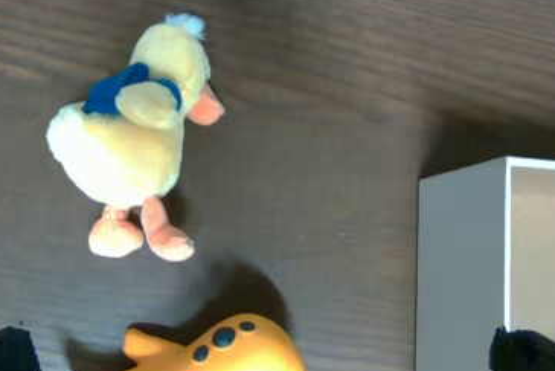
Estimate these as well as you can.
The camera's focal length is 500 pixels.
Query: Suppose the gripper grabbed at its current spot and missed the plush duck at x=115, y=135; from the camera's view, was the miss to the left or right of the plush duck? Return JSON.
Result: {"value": "right"}
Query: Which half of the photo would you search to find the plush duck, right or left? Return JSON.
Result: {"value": "left"}
